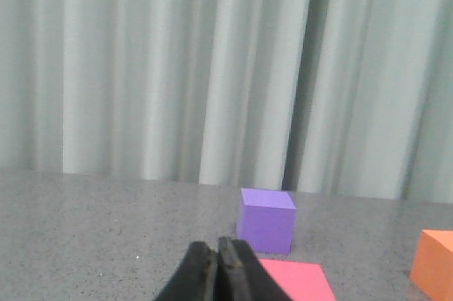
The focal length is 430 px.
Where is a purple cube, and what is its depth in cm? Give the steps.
Pixel: (266, 213)
Edge pixels: (262, 251), (269, 191)
Size in pixels = √((269 − 262)² + (251 − 191)²) = 60 px
Physical size ≈ 7.4 cm
Distance = focal length × physical size ÷ size in pixels = 430 × 7.4 ÷ 60 = 53.0 cm
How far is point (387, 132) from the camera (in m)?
0.721
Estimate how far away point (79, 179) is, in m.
0.694
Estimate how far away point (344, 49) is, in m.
0.673
